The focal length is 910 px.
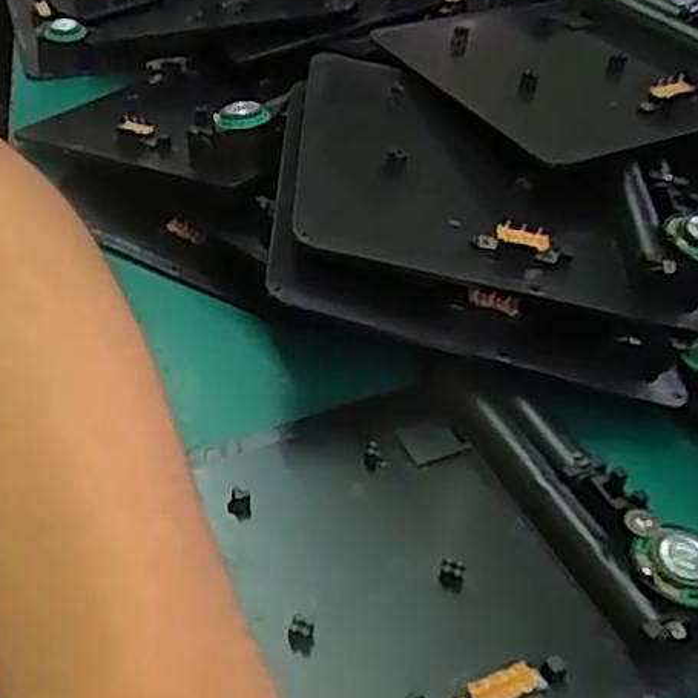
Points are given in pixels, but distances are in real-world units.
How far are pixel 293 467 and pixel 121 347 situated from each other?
0.07 m

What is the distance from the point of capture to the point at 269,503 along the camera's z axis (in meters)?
0.26

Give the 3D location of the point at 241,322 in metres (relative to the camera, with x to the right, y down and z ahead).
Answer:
(-0.038, -0.009, 0.317)

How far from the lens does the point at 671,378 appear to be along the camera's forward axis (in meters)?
0.29

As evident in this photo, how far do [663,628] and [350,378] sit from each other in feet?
0.37

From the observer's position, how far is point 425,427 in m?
0.28

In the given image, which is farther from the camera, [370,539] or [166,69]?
[166,69]

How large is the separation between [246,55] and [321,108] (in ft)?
0.30

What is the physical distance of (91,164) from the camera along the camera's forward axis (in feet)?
1.14

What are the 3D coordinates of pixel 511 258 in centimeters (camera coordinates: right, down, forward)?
(4.8, -2.8, 27.7)

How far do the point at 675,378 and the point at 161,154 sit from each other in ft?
0.65

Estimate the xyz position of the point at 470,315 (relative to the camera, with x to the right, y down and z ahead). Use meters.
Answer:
(0.035, -0.011, 0.277)

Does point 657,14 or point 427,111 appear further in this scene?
point 657,14

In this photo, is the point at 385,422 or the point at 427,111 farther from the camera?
the point at 427,111

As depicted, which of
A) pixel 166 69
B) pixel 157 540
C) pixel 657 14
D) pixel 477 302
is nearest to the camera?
pixel 157 540

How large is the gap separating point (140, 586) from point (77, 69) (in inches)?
12.60

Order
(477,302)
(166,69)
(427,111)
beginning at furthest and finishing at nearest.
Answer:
(166,69) > (427,111) > (477,302)

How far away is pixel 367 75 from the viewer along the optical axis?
1.075ft

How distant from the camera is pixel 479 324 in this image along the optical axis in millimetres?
278

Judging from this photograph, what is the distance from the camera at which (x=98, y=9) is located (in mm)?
446

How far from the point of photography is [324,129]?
318mm

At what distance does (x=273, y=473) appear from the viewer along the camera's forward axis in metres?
0.27

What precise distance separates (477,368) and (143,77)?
256 mm
